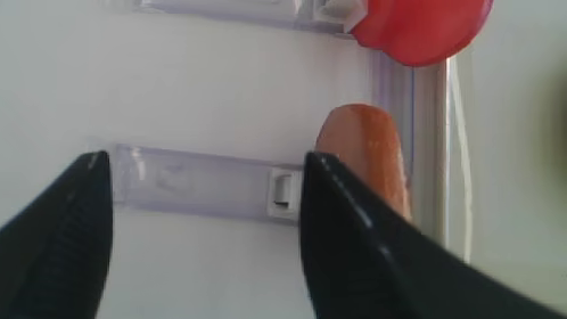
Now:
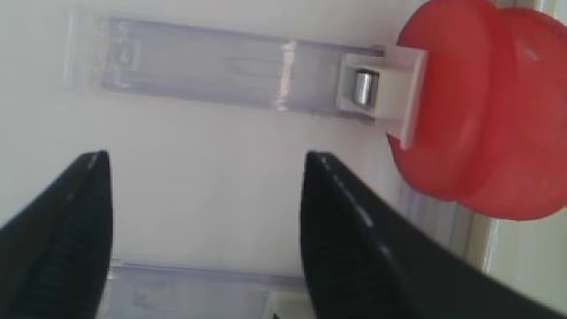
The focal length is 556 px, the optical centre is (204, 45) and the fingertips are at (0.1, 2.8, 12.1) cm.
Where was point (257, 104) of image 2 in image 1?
[253, 21]
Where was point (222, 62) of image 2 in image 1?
out of view
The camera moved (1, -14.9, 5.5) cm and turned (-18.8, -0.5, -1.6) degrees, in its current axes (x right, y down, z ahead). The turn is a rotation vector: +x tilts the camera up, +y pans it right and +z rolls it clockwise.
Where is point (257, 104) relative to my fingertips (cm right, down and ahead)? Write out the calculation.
In image 1: (253, 21)
Lens distortion: small
Without the rotation = (253, 21) rotated by (18.8, 0.5, 1.6) degrees = (265, -170)
Disparity in y = -170 − 104 = -274 px
Pixels from centre = -170 − 45 = -215 px
Depth = (focal length × move down − pixels from centre × move ahead) / disparity = (556 × (-14.9) − (-215) × 5.5) / (-274) = (-8284.4 − (-1182.5)) / (-274) = -7101.9 / (-274) = 25.9 cm
Right of the camera = (x − centre x) × depth / focal length = (257 − 204) × 25.9 / 556 = 2.5 cm
Down from the camera = (y − centre y) × depth / focal length = (104 − 45) × 25.9 / 556 = 2.7 cm
From the fingertips = (right, down, depth) − fingertips = (2.5, 2.7, 25.9) − (0.1, 2.8, 12.1) = (2.4, -0.1, 13.8) cm
Would closing now pinch that exact spot? no
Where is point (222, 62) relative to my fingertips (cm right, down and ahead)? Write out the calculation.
In image 1: out of view, so can't triangulate
Depth by eye ≈ 25.7 cm
Right of the camera = (x − centre x) × depth / focal length = (222 − 204) × 25.7 / 556 = 0.8 cm
Down from the camera = (y − centre y) × depth / focal length = (62 − 45) × 25.7 / 556 = 0.8 cm
From the fingertips = (right, down, depth) − fingertips = (0.8, 0.8, 25.7) − (0.1, 2.8, 12.1) = (0.7, -2.0, 13.6) cm
Would closing now pinch that exact spot? no
